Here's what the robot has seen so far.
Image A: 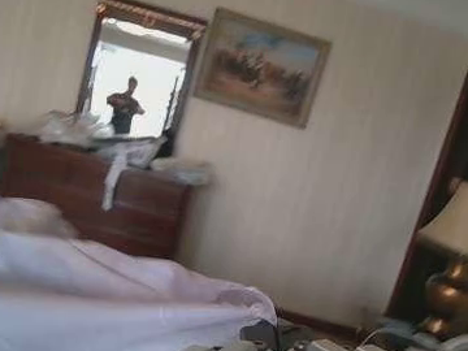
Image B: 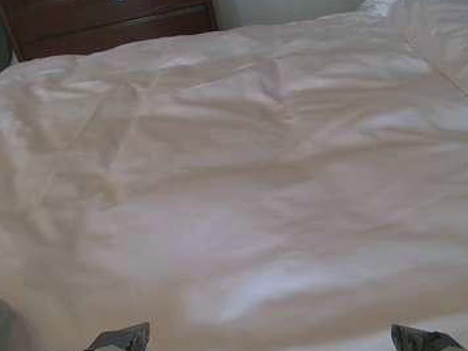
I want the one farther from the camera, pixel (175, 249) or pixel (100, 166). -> Pixel (100, 166).
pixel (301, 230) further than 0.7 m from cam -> No.
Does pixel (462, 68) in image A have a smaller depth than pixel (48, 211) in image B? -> No.
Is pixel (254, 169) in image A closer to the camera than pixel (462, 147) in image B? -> No.
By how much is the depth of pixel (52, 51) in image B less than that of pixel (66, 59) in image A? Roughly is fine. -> 0.6 m.
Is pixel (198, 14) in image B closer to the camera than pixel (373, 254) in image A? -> Yes.
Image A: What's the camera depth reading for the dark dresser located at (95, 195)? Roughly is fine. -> 3.2 m.
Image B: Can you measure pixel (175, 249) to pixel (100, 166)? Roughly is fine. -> 0.3 m.
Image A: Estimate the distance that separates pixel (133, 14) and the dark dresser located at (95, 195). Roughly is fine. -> 1.2 m.
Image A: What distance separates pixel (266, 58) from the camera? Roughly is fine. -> 3.5 m.
